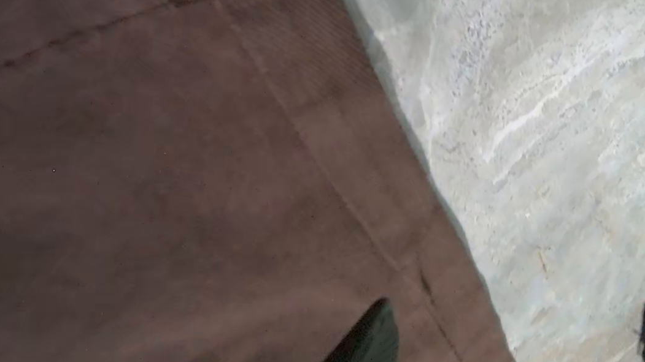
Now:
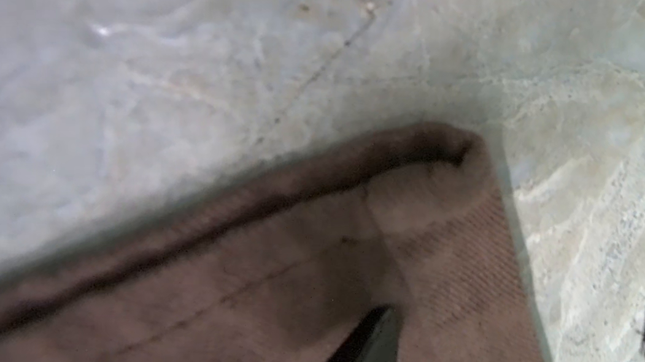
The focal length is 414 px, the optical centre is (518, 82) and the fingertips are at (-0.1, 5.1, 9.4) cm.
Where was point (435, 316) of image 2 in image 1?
[290, 97]
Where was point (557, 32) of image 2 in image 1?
out of view
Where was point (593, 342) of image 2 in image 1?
[466, 151]
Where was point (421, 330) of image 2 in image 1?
[279, 109]
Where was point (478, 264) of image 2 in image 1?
[325, 49]
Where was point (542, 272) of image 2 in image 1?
[395, 72]
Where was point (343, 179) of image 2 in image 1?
out of view
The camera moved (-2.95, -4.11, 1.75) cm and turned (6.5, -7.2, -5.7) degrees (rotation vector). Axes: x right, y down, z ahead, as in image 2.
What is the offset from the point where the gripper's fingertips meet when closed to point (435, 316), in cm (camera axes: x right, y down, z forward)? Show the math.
Same point in image 1: (290, 97)
Lens distortion: small
With the camera's turn undone = (290, 97) rotated by (-6.5, 7.2, 5.7) degrees = (350, 123)
Disparity in y = 123 - 316 = -193 px
Pixels from centre = 123 - 82 = 41 px
Depth = (focal length * move down - pixels from centre * move ahead) / disparity = (414 * (-4.11) - 41 * 1.75) / (-193) = (-1701.54 - 71.75) / (-193) = -1773.29 / (-193) = 9.2 cm
Right of the camera ~ -1.9 cm
Down from the camera ~ 4.9 cm
Offset = (right, down, depth) - fingertips = (-1.9, 4.9, 9.2) - (-0.1, 5.1, 9.4) = (-1.8, -0.2, -0.2) cm
Would closing now pinch that exact spot? yes
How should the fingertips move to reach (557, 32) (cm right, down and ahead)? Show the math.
Same point in image 1: out of view, so can't triangulate
Depth ~ 9.1 cm
Right of the camera = (x - centre x) * depth / focal length = (557 - 518) * 9.1 / 414 = 0.9 cm
Down from the camera = (y - centre y) * depth / focal length = (32 - 82) * 9.1 / 414 = -1.1 cm
Offset = (right, down, depth) - fingertips = (0.9, -1.1, 9.1) - (-0.1, 5.1, 9.4) = (1.0, -6.2, -0.3) cm
Would closing now pinch that exact spot? no
